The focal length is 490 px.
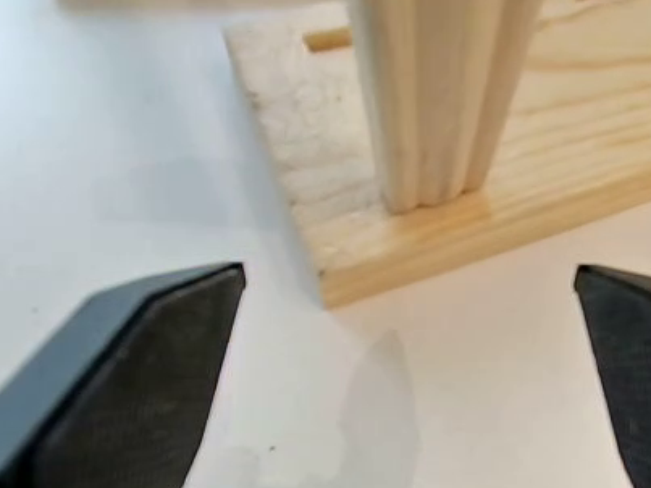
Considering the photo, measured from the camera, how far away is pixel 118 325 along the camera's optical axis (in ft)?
0.226

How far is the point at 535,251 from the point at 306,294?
0.299 ft

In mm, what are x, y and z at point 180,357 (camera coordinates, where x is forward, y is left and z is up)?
(78, 22, -17)

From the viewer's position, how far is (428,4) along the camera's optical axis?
9.8 cm

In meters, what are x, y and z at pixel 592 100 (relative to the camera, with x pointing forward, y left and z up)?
(0.194, -0.111, 0.060)

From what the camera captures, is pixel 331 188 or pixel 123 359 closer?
pixel 123 359

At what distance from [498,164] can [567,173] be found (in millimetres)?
26

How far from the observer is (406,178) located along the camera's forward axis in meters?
0.150

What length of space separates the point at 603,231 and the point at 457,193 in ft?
0.234

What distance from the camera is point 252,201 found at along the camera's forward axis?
206mm

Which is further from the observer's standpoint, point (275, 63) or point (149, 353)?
point (275, 63)

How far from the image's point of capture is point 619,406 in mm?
77

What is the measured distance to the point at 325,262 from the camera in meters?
0.158

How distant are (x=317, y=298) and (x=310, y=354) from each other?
22 mm

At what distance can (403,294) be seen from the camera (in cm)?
18.1

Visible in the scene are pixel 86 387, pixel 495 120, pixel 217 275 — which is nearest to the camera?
pixel 86 387

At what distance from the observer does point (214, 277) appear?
89 mm

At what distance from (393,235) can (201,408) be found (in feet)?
0.309

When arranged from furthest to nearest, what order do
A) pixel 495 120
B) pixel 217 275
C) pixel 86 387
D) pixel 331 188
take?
pixel 331 188 > pixel 495 120 > pixel 217 275 > pixel 86 387

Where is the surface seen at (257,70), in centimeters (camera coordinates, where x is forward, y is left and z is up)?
(20.7, 2.6, 7.0)

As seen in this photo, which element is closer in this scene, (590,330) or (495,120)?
(590,330)

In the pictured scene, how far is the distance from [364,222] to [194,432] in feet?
0.319

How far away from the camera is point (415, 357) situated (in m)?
0.167
